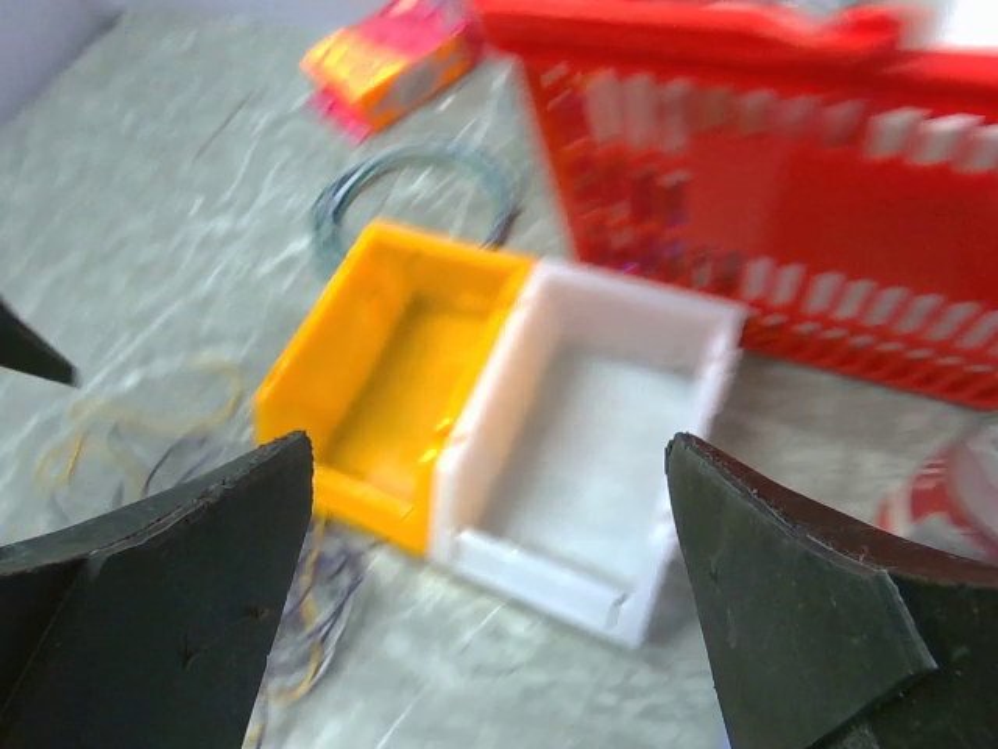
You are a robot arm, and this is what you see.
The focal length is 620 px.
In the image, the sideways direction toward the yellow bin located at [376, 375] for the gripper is left.
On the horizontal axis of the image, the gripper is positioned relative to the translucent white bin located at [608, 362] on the left.
